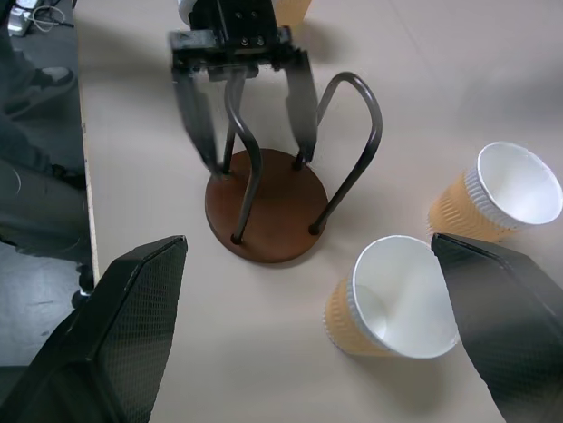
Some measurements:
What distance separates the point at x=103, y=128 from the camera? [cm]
31.0 centimeters.
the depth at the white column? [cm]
No white column in view, so I can't say.
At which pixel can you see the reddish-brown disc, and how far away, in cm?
x=263, y=216, 30.0 centimeters
